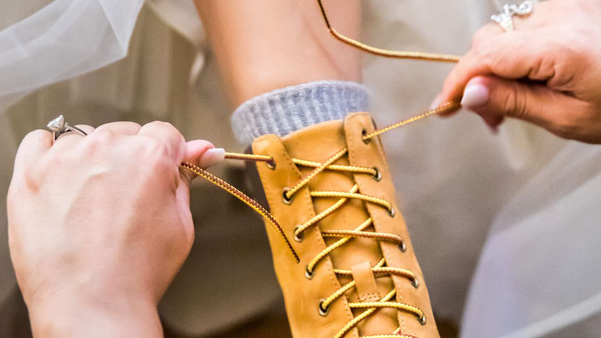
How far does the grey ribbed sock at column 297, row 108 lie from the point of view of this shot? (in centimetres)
56.6 centimetres
